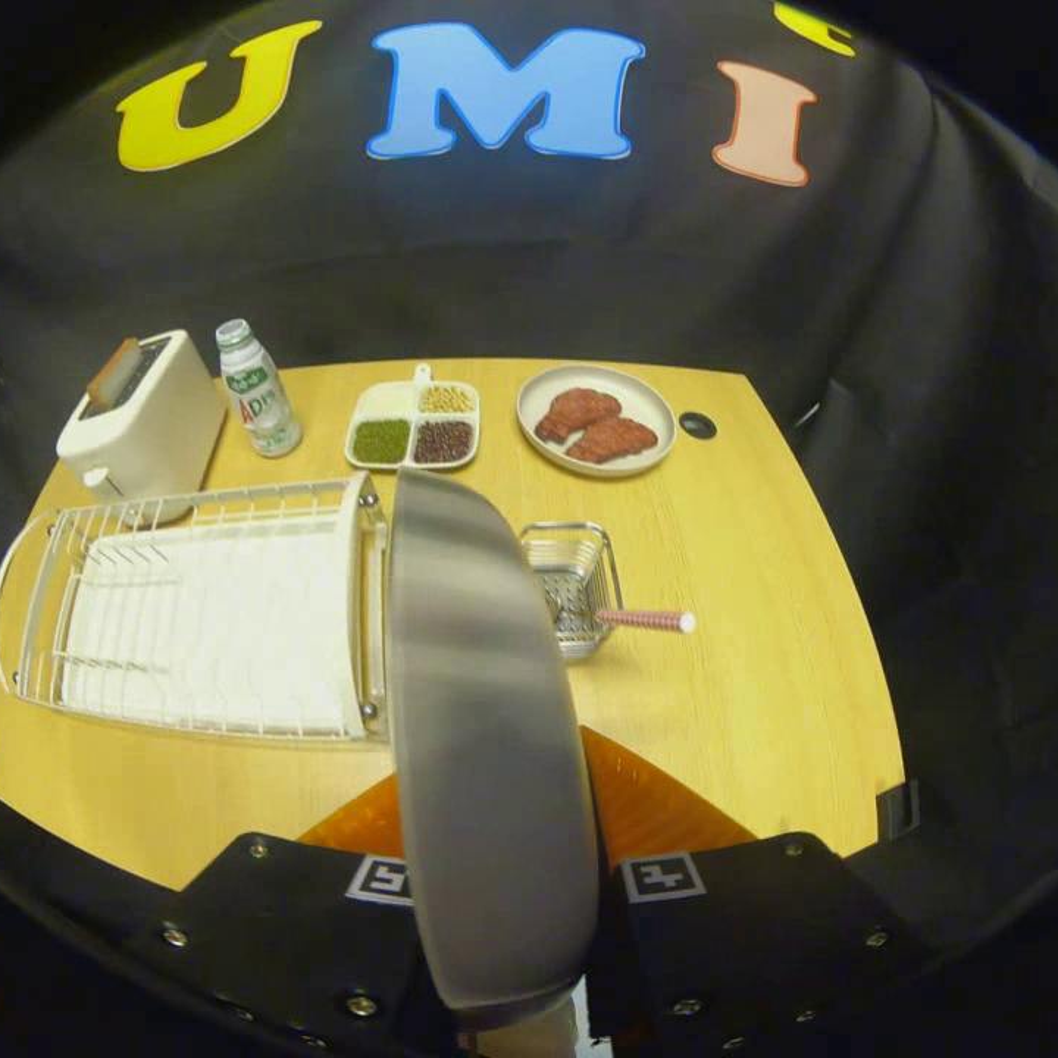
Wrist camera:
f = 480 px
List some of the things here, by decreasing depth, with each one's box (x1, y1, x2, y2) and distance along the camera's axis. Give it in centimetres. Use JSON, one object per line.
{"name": "white round plate", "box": [516, 364, 677, 478], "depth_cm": 60.5}
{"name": "brown meat piece", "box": [535, 388, 622, 442], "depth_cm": 57.2}
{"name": "white divided dish", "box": [344, 364, 481, 470], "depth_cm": 56.3}
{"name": "brown meat piece", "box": [567, 416, 658, 464], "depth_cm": 55.2}
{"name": "metal wire basket", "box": [519, 522, 625, 661], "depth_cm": 45.2}
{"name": "plastic bottle", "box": [215, 319, 303, 457], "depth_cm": 40.4}
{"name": "white toaster", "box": [56, 329, 226, 525], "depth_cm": 37.4}

